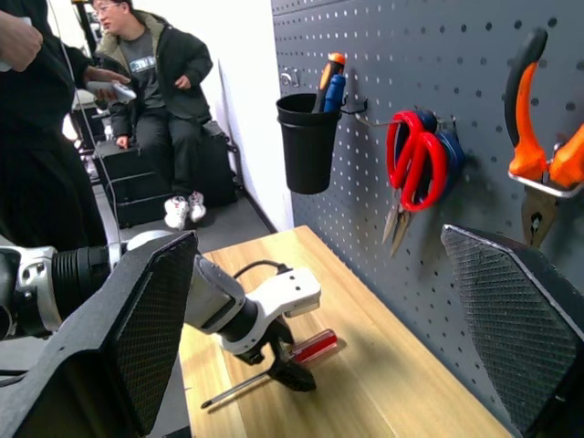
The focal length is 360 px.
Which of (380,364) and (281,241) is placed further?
(281,241)

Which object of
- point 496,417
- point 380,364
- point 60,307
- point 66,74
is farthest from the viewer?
point 66,74

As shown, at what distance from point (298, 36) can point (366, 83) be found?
0.207 metres

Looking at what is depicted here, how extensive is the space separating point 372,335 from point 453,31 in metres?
0.362

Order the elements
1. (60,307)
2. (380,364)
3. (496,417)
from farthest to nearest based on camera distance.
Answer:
(380,364) → (496,417) → (60,307)

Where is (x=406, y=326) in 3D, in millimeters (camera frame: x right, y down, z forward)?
(174, 155, 517)

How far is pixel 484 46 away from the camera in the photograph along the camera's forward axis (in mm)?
274

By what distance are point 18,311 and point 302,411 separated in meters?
0.296

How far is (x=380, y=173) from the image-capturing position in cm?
47.1

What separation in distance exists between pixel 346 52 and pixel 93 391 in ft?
1.585

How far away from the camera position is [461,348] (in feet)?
1.384

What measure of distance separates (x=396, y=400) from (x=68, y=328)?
0.411 metres

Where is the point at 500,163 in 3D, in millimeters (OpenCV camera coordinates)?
(174, -45, 288)

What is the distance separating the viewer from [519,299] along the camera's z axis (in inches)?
2.79

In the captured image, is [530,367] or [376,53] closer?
[530,367]

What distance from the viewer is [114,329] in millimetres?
60

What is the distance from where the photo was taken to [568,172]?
21.4cm

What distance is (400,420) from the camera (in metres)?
0.373

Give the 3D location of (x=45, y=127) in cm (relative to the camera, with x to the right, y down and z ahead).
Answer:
(-60.5, -23.1, 88.8)

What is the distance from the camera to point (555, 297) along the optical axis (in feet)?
0.209

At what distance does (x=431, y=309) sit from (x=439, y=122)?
0.245 m

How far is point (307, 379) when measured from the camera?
0.421 meters

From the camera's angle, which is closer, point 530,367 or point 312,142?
point 530,367
